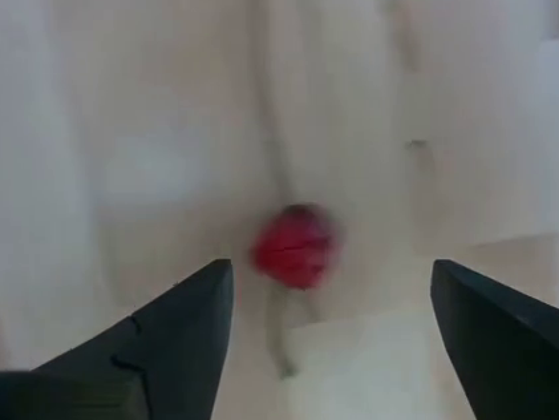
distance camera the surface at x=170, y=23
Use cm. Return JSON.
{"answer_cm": 11.8}

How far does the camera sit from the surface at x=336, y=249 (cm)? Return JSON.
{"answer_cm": 12.5}

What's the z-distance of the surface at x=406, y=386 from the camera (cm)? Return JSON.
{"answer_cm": 12.9}

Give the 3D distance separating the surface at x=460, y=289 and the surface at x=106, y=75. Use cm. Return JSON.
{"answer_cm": 10.5}

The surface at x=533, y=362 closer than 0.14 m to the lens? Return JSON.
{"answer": true}

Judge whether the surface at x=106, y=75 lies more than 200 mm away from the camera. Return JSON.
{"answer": false}

